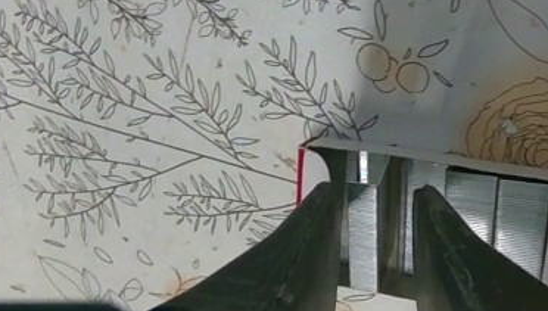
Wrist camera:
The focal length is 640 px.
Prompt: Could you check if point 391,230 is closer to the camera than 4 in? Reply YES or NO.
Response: NO

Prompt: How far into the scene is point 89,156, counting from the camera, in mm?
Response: 205 mm, roughly.

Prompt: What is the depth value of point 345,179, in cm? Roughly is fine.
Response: Close to 16 cm.

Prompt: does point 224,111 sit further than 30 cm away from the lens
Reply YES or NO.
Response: NO

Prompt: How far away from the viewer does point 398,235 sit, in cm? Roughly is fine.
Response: It's 17 cm away.

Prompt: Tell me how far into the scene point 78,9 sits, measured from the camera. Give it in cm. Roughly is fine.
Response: 19 cm from the camera.

